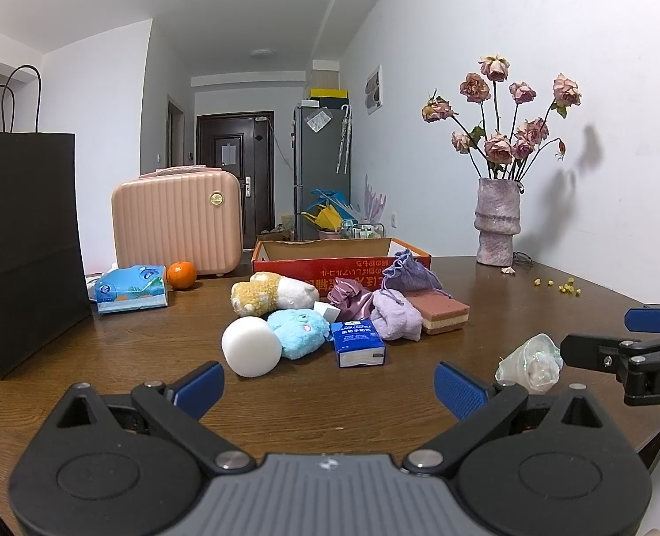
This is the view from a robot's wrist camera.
What depth does the camera see the spot at pixel <462, 32> at? -> roughly 112.3 cm
The spot at pixel <191, 364> — depth? -> roughly 35.3 cm
For the spot at pixel <221, 94> and the spot at pixel <253, 321>, which is farther from the camera? -> the spot at pixel <221, 94>
Of the spot at pixel <96, 269> and the spot at pixel <483, 323>, which lies nearer to the camera? -> the spot at pixel <483, 323>
Looking at this photo, what's the depth of the spot at pixel <473, 439>? -> roughly 6.4 cm
What's the distance between the spot at pixel <191, 364> and the spot at pixel <221, 94>? -> roughly 503.0 cm
